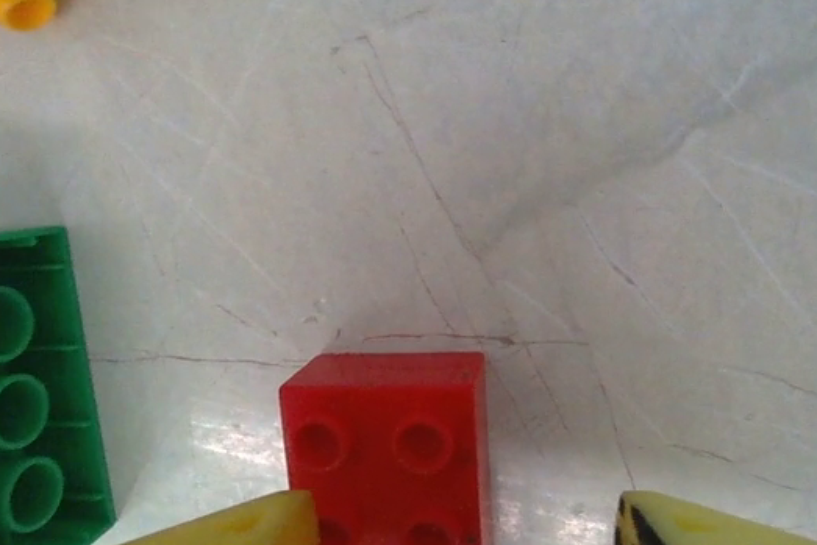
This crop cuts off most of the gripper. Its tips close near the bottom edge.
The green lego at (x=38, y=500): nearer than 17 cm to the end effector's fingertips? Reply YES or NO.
YES
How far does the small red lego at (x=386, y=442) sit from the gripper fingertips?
The small red lego at (x=386, y=442) is 0.7 in away.
